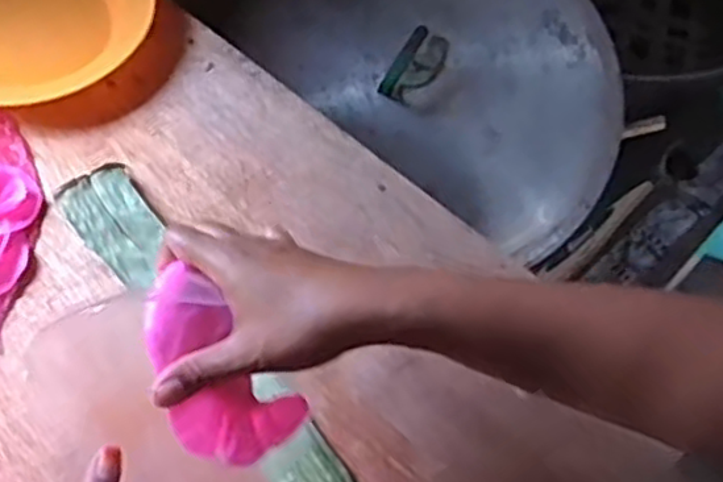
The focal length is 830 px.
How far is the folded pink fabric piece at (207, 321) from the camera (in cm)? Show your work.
Opposite edges: (155, 277), (285, 441)
Physical size ≈ 11.4 cm
Apparent size = sqrt((285 - 155)^2 + (441 - 277)^2) = 209 px
Distance from the camera = focal length * physical size / apparent size = 830 * 11.4 / 209 = 45.3 cm
